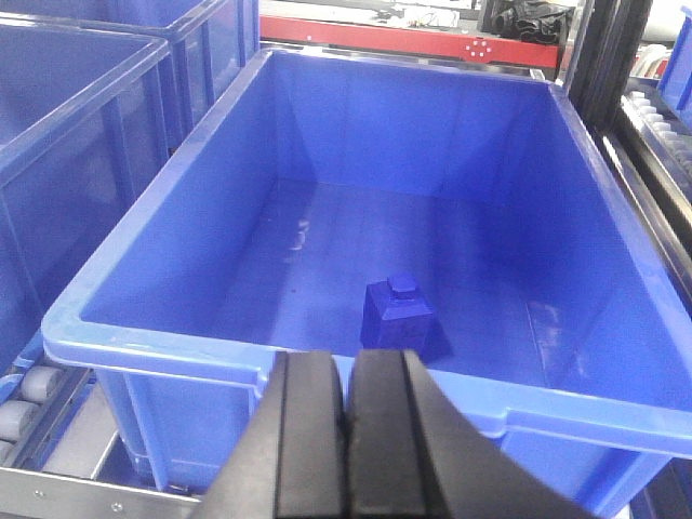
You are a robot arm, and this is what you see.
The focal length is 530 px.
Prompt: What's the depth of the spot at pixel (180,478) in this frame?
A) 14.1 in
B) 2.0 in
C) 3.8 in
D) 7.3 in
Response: A)

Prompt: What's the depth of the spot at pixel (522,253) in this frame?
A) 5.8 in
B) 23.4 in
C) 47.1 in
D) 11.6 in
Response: B)

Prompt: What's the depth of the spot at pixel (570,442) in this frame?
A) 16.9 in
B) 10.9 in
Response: B)

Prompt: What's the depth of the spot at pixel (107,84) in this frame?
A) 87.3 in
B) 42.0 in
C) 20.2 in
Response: C)

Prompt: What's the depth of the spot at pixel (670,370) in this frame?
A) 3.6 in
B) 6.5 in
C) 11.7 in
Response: C)

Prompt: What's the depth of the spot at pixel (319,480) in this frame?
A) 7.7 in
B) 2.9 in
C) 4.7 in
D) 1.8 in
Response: B)

